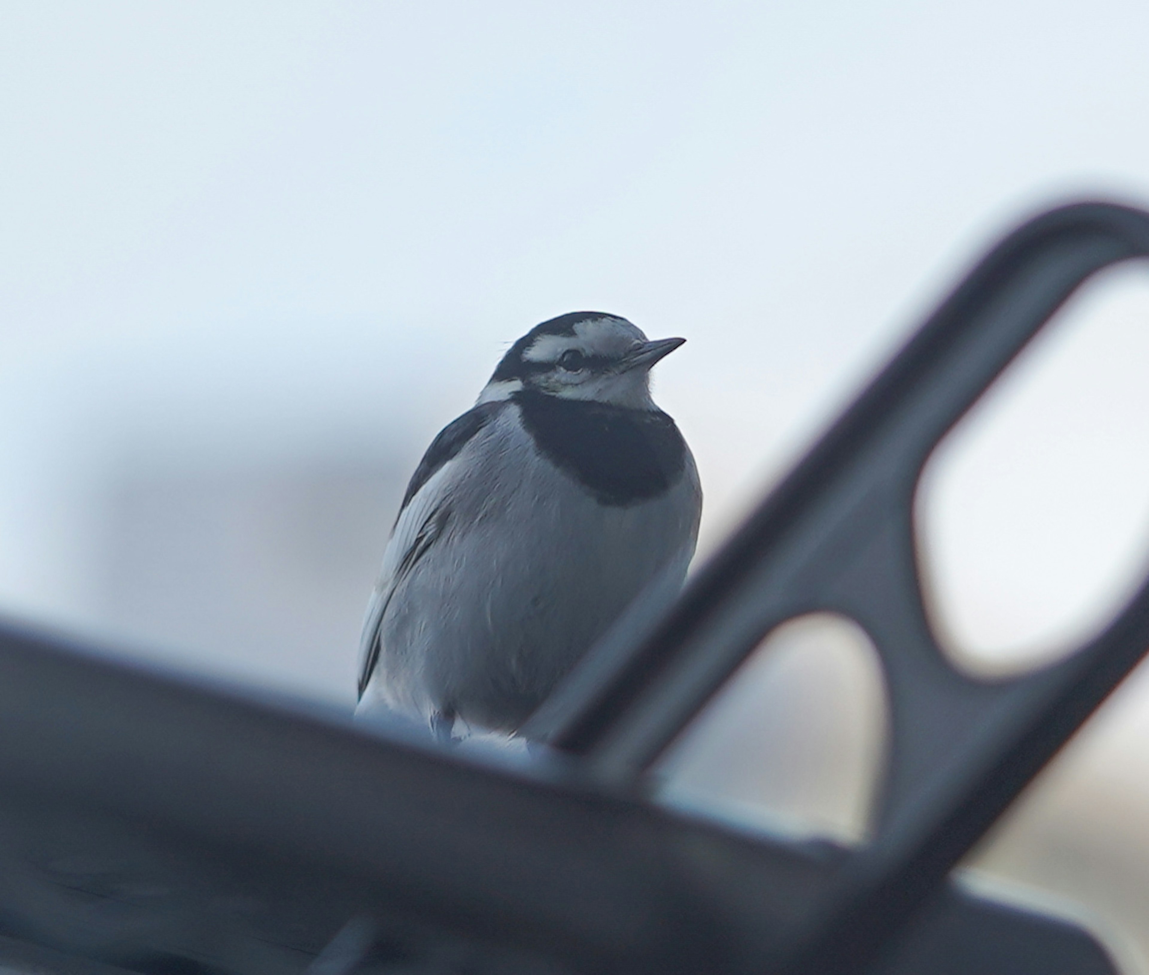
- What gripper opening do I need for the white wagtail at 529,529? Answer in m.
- I'd estimate 0.056 m.
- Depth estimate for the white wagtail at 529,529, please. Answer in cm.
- I'd say 50.7 cm.
